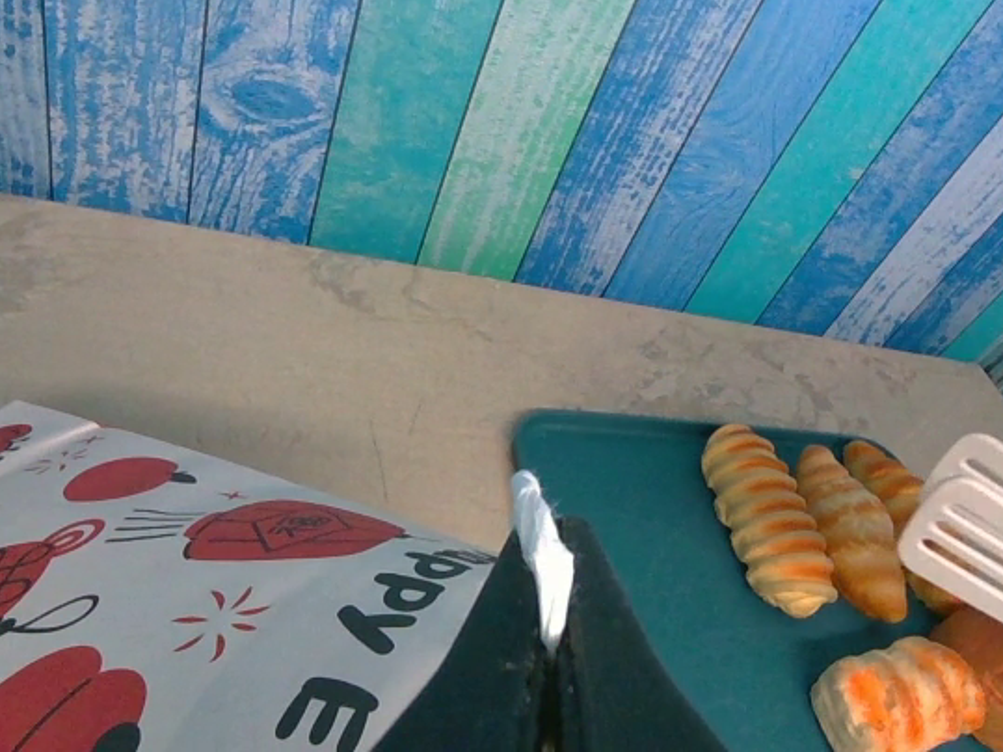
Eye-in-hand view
Considering only width, is the small loaf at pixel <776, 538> narrow enough to pass between fingers opened to 30 mm? Return JSON.
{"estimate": false}
Which direction, right or left, gets the small loaf over to the teal tray at pixel <620, 471>? Return JSON.
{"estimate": "left"}
